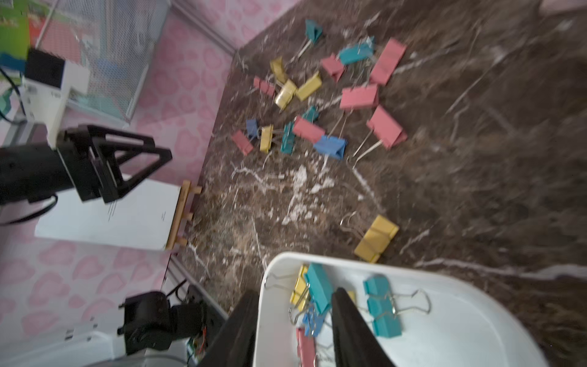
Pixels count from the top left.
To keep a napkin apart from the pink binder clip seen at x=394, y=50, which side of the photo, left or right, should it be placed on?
left
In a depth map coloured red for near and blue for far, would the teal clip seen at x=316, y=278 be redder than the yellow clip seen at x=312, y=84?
yes
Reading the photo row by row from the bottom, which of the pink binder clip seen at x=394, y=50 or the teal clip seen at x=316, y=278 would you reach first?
the teal clip
